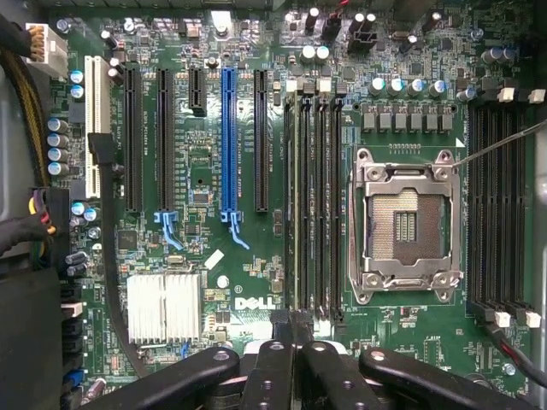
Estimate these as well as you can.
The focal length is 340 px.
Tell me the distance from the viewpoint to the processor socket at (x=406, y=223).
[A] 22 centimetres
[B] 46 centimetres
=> [A] 22 centimetres
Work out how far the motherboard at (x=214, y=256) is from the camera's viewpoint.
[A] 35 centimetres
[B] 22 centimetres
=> [B] 22 centimetres
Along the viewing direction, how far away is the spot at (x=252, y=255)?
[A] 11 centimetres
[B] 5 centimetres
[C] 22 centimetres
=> [C] 22 centimetres
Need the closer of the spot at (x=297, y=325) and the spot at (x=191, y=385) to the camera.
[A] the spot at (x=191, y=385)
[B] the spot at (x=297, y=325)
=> [A] the spot at (x=191, y=385)
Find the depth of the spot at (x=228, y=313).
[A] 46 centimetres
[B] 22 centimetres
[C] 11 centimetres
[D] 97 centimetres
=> [B] 22 centimetres
